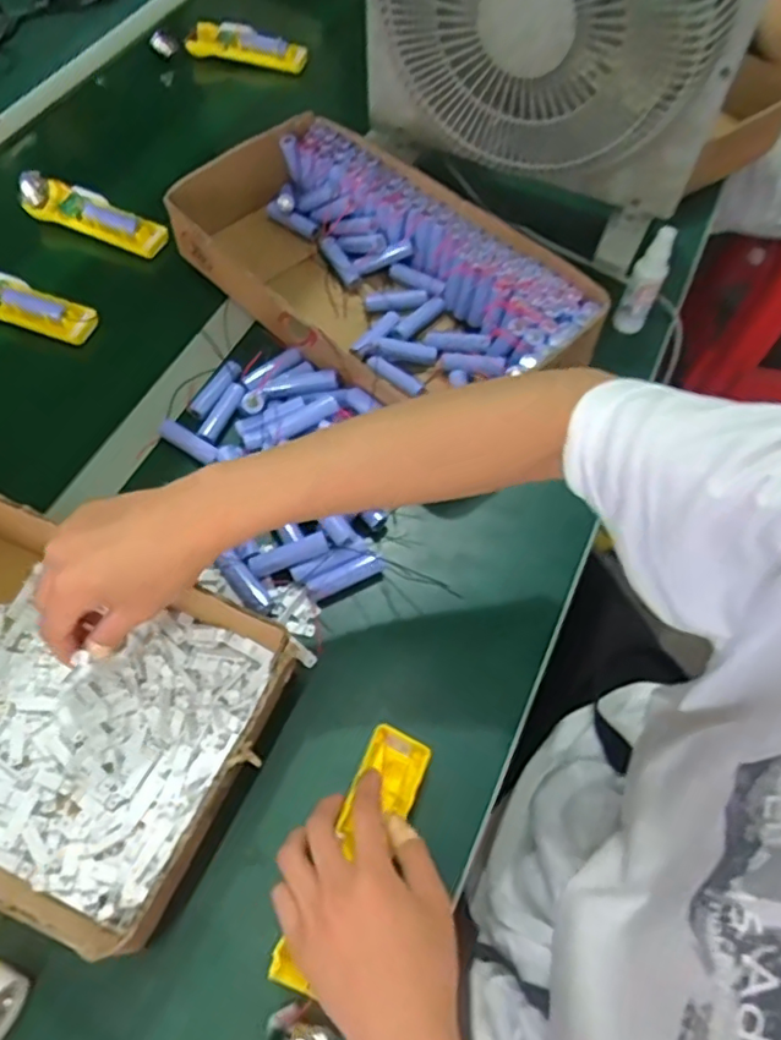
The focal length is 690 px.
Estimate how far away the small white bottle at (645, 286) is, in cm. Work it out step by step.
Edge pixels: (671, 225), (621, 334)
True size ≈ 12.0 cm
Apparent size = √((671 - 621)² + (334 - 225)²) = 120 px
Distance = focal length × true size / apparent size = 690 × 12.0 / 120 = 69.0 cm
